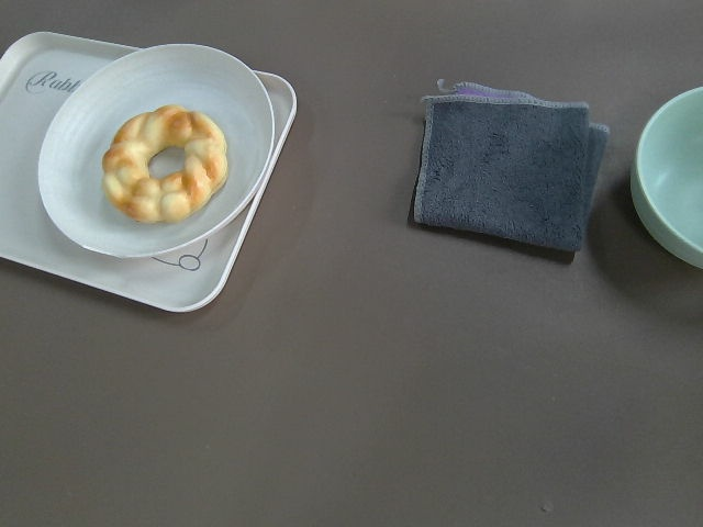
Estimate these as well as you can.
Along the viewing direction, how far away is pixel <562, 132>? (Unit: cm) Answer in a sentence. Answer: Seen from the camera, pixel <562, 132> lies at a depth of 39.3 cm.
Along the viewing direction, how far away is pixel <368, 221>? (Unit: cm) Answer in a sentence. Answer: Seen from the camera, pixel <368, 221> lies at a depth of 39.6 cm.
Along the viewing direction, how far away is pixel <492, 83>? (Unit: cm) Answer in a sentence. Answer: Seen from the camera, pixel <492, 83> lies at a depth of 42.6 cm.
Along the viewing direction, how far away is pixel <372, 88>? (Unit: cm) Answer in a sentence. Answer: Seen from the camera, pixel <372, 88> lies at a depth of 43.9 cm.
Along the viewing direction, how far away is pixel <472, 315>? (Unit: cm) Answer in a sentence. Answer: Seen from the camera, pixel <472, 315> lies at a depth of 36.1 cm.
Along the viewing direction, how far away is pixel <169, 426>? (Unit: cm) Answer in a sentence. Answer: Seen from the camera, pixel <169, 426> lies at a depth of 35.9 cm.
